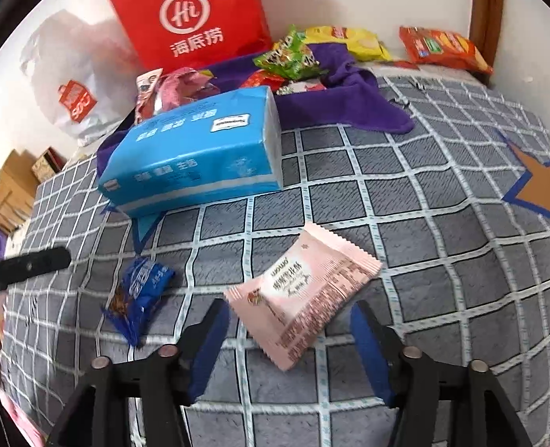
Work out how far the spot at [147, 251] is from the camera's viewpoint.
Answer: 18.5 cm
Find the distance between the spot at [258, 88] and the spot at [378, 349].
Answer: 20.1 cm
What's the depth of the spot at [330, 221] in this frame?
Answer: 16.2 cm
Using depth, how far is the spot at [421, 109] from the spot at [330, 221]?
Answer: 18.2 cm
distance camera the spot at [258, 88]
Answer: 18.3 cm
The spot at [421, 109] is how far from the camera?
Answer: 21.0 cm
